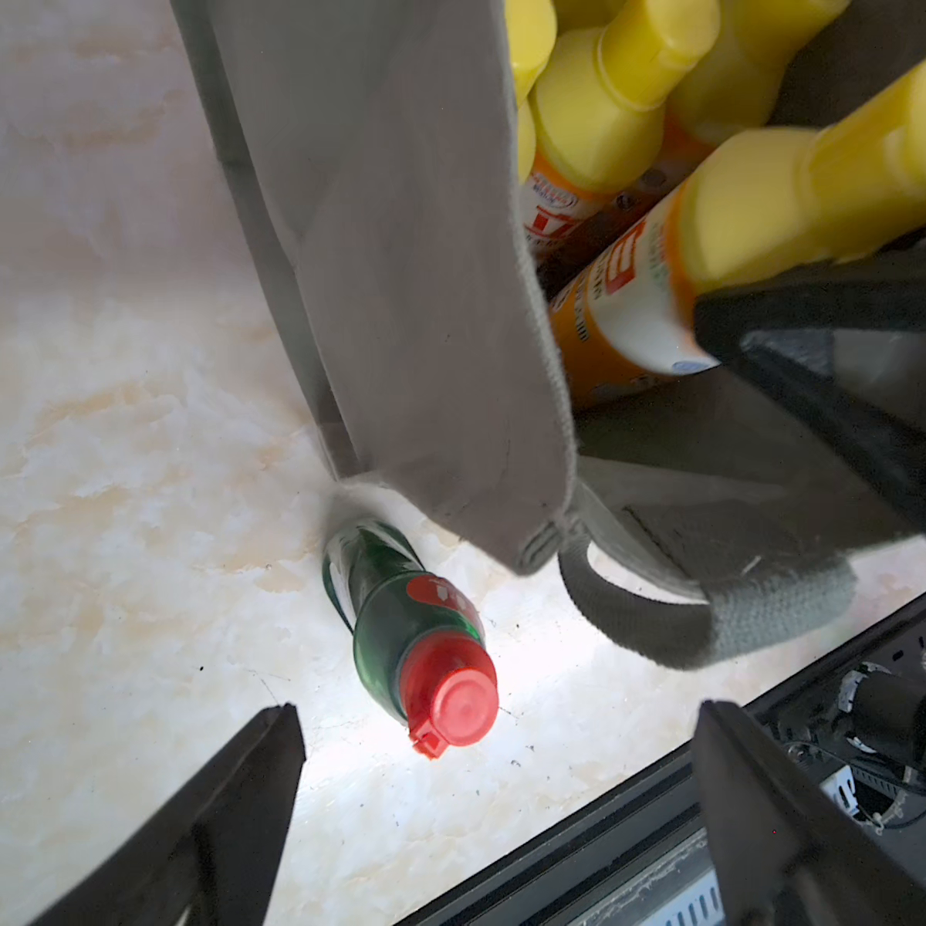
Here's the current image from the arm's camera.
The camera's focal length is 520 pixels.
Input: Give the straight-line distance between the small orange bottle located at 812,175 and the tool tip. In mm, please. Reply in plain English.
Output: Measured from the fingertips, the small orange bottle located at 812,175 is 134 millimetres away.
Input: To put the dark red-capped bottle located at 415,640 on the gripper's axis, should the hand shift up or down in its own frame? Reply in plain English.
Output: For pointing at the dark red-capped bottle located at 415,640, the required vertical shift in gripper coordinates is down.
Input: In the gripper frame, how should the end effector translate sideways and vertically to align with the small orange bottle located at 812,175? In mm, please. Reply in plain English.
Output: To line the gripper up with the small orange bottle located at 812,175 in its own frame, it should move 74 millimetres right and 86 millimetres up.
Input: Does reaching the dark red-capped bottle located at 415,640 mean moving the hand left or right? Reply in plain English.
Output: To reach the dark red-capped bottle located at 415,640, the hand has to go left.
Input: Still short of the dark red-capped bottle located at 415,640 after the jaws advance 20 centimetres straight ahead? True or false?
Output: False.
